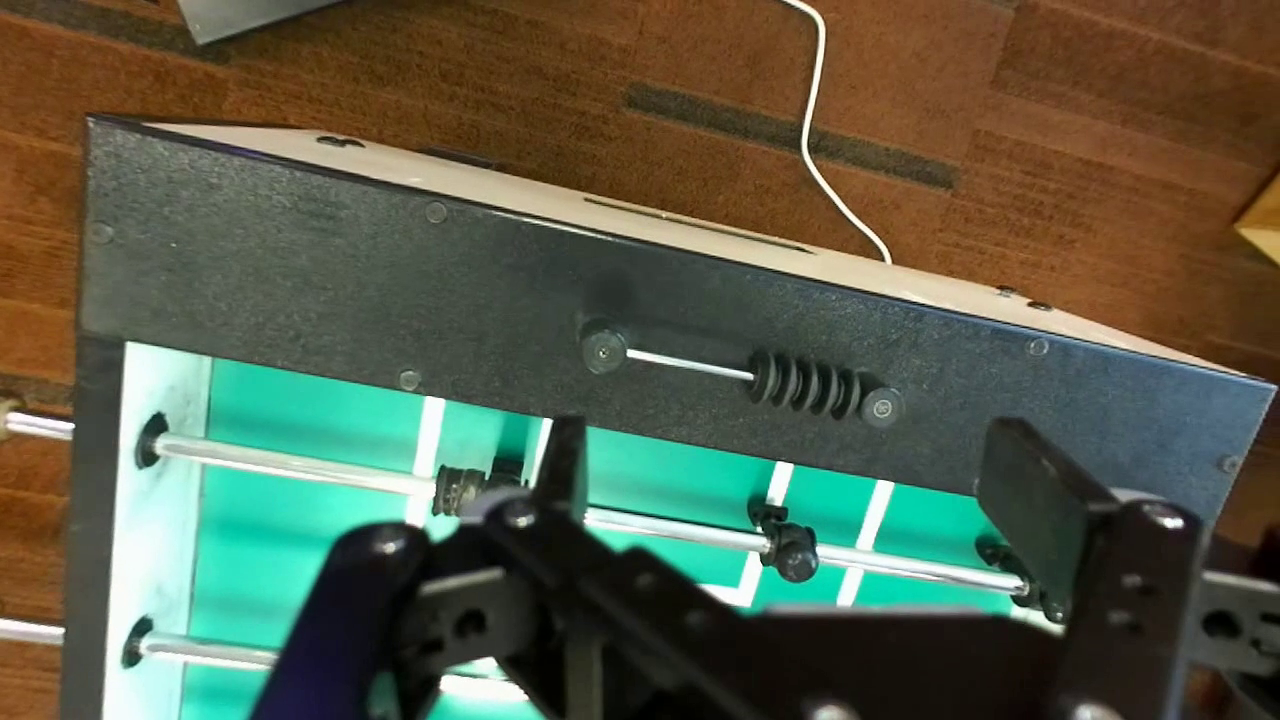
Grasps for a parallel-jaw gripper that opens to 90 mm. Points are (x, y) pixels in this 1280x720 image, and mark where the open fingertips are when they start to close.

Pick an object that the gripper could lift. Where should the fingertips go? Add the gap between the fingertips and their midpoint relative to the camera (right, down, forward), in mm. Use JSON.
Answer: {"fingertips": [[573, 382], [625, 294]], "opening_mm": 59, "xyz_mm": [-27, -14, 415]}

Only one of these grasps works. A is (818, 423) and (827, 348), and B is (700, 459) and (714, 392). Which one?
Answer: A

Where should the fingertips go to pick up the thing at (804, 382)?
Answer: [[751, 412], [774, 334]]

